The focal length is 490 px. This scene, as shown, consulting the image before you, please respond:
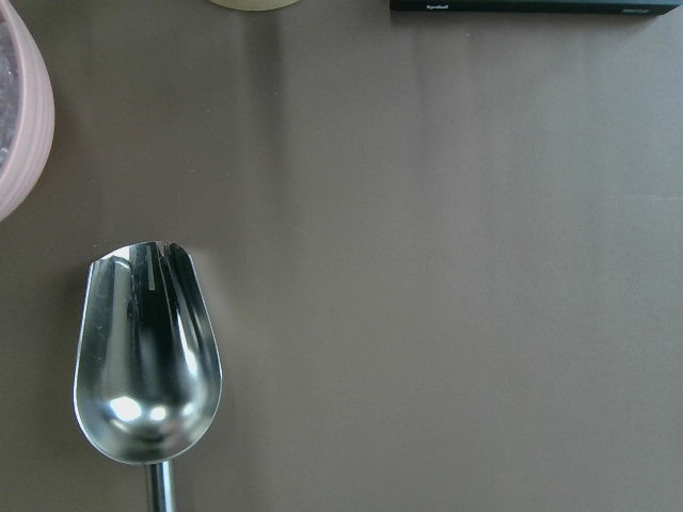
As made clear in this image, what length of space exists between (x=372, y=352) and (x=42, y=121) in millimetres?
273

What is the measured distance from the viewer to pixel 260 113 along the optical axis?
0.373 meters

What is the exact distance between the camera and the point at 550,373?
39.0 centimetres

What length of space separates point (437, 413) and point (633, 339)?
16.8cm

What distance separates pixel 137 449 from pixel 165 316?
0.091 m

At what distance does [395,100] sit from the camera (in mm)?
378

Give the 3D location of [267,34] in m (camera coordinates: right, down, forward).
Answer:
(-0.057, -0.166, 0.371)

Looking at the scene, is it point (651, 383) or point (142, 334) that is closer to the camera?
point (142, 334)

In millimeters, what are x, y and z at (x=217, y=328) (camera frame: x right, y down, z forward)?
(-96, 56, 376)

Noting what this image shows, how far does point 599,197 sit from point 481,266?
0.354ft

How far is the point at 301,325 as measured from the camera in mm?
378

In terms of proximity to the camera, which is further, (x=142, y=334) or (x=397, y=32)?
(x=397, y=32)

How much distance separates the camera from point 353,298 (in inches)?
14.95

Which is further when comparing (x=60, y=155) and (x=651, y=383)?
(x=651, y=383)

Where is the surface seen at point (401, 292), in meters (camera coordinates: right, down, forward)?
(0.046, 0.030, 0.382)

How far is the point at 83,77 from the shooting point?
36.5 cm

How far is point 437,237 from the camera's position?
38.2 centimetres

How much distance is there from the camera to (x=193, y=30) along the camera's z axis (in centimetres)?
36.8

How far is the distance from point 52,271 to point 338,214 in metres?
0.217

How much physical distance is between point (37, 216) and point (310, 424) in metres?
0.257

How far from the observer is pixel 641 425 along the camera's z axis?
395 millimetres
